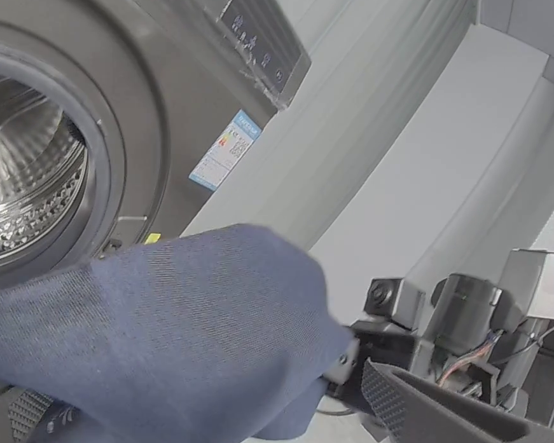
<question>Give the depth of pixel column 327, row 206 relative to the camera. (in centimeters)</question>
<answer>about 233.3 centimeters</answer>
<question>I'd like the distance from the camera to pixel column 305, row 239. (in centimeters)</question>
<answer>about 241.5 centimeters</answer>
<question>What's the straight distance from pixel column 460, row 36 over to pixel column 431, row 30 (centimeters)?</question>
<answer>about 93.4 centimeters</answer>
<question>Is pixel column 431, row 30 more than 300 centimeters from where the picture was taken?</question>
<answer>no</answer>
